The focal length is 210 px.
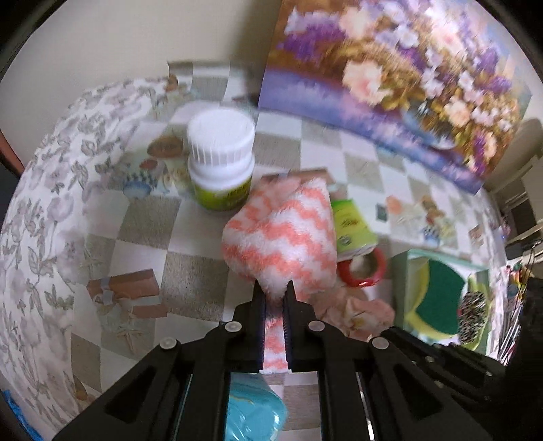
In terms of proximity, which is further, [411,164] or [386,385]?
[411,164]

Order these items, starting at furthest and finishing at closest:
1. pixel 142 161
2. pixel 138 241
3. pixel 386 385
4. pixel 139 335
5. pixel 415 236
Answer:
1. pixel 415 236
2. pixel 142 161
3. pixel 138 241
4. pixel 139 335
5. pixel 386 385

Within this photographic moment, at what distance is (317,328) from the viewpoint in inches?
2.92

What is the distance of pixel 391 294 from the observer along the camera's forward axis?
0.696ft

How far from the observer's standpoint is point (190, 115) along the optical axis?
0.264 metres

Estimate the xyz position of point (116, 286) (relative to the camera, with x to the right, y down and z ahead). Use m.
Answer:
(-0.157, 0.054, 0.165)

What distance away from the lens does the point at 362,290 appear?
0.205 m

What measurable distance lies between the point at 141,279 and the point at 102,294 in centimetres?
5.4

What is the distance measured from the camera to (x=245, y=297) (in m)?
0.188

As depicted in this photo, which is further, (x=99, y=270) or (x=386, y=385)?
(x=99, y=270)

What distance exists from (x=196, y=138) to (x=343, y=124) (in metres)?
0.253

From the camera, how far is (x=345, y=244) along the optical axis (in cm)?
18.7

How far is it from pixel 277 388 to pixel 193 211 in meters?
0.200

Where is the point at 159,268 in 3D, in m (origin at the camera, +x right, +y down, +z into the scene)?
(-0.109, 0.035, 0.182)

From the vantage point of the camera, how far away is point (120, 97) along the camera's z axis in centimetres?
26.4

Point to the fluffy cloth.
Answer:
[282,234]

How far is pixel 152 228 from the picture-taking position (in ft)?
0.639
